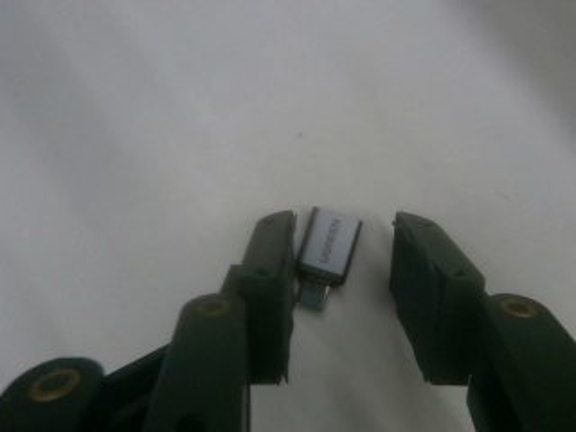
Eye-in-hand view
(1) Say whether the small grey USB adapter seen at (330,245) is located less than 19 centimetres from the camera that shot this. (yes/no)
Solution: yes
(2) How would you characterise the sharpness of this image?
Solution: Somewhat soft and grainy.
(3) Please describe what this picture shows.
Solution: A small grey UGREEN adapter lies on a pale surface between the two dark fingers of a gripper.
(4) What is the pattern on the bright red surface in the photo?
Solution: The surface is not bright red; it is a plain whitish colour.
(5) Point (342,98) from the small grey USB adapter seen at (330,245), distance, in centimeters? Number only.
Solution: 5.3
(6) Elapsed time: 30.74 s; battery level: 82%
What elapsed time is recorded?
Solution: The recorded elapsed time is 30.74 s.
